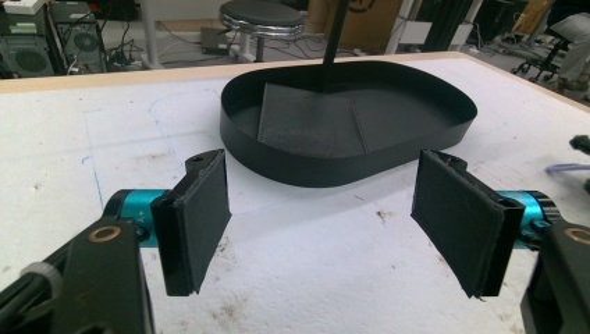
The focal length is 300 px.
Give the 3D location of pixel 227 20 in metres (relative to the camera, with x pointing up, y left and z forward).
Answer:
(0.497, 0.225, 1.021)

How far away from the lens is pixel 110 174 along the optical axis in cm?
21.1

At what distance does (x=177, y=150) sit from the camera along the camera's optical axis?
0.799ft

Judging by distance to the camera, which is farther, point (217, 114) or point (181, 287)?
point (217, 114)

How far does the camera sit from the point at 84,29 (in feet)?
4.08

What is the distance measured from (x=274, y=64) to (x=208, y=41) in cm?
173.7

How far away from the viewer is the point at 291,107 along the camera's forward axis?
11.53 inches

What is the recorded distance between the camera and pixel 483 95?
0.48 meters

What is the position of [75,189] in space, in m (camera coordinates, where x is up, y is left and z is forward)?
(-0.016, 0.143, 0.197)

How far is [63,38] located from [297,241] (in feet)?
4.96

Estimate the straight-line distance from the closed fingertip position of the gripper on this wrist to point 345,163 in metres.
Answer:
0.12

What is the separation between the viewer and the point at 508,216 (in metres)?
0.07

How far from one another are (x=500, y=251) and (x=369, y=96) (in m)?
0.33

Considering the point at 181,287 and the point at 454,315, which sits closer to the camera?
the point at 181,287

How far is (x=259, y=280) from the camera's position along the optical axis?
16.9cm

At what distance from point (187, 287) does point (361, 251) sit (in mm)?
141

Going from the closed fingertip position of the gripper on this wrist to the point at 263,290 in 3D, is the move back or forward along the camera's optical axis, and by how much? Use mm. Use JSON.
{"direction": "forward", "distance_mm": 52}

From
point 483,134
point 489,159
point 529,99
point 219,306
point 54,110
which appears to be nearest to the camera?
point 219,306

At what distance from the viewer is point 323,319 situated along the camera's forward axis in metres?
0.16

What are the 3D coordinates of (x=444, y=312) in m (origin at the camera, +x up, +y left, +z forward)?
(-0.084, -0.087, 0.171)

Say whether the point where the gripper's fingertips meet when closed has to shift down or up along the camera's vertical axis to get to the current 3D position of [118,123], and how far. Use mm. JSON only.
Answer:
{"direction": "up", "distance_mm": 44}

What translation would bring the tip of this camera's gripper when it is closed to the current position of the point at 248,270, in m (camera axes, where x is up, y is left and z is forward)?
(-0.053, 0.037, 0.060)

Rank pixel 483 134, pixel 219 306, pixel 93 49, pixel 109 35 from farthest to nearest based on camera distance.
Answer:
pixel 109 35 > pixel 93 49 > pixel 483 134 > pixel 219 306

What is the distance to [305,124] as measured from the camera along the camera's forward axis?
282 mm

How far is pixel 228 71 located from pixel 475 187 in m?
0.35

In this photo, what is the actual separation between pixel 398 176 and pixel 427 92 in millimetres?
183
